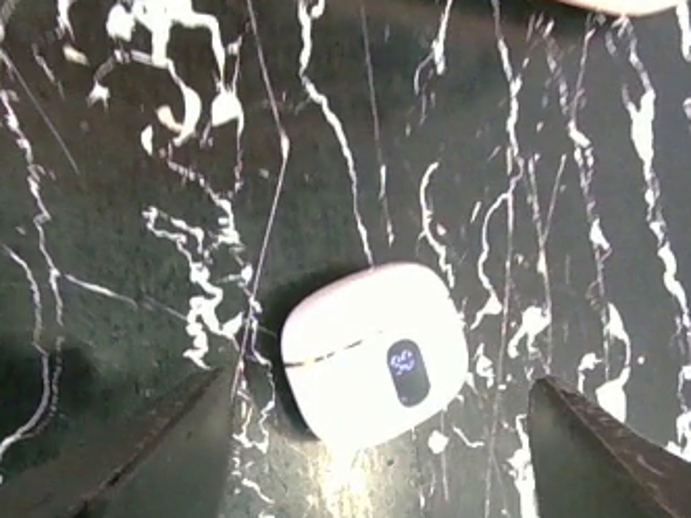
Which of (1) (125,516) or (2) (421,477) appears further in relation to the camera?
(2) (421,477)

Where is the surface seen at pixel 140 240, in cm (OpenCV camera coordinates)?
(-5.2, -0.5, 21.0)

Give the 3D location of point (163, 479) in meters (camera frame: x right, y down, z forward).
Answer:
(-0.024, 0.029, 0.105)

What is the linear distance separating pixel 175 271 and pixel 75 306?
2.7 cm

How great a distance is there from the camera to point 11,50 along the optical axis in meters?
0.20

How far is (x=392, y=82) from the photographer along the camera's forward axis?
256mm

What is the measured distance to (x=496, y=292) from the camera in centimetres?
26.8

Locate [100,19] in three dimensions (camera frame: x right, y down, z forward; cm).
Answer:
(-6.2, -6.1, 21.2)

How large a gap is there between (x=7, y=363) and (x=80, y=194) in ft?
0.14

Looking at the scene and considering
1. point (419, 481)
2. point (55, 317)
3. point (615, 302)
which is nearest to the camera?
point (55, 317)

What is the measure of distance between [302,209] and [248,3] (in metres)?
0.06

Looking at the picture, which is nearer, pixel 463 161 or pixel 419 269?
pixel 419 269

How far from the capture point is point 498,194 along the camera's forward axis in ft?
0.90

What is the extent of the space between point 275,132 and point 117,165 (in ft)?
0.15

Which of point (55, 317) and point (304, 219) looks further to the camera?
point (304, 219)

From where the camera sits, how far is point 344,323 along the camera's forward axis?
21.4 centimetres

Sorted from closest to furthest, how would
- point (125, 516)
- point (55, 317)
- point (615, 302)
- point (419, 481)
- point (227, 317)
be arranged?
point (125, 516) < point (55, 317) < point (227, 317) < point (419, 481) < point (615, 302)

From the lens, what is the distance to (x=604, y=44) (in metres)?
0.31

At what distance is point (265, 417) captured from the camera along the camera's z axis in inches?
8.72

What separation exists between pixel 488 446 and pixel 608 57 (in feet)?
0.52

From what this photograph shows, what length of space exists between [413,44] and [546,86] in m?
0.06

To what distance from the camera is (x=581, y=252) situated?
0.29 metres

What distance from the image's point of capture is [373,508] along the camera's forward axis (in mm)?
235
